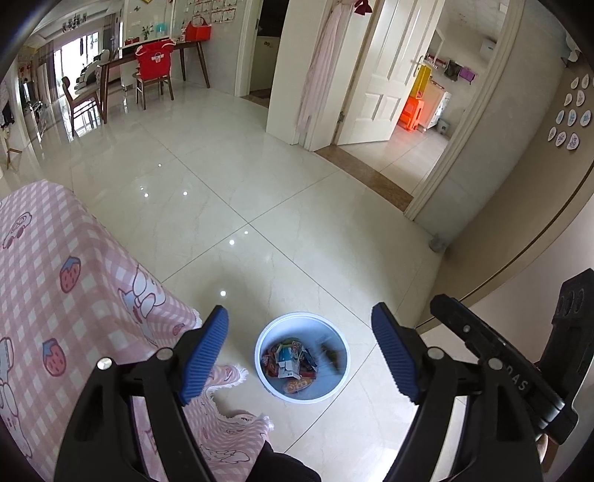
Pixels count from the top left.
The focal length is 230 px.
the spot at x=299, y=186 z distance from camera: 1.303 m.
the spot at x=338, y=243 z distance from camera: 1.099 m.
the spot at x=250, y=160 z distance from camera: 1.376 m.
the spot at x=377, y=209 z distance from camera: 1.327 m.
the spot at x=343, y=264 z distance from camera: 1.033 m.
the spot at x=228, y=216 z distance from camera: 1.072 m.
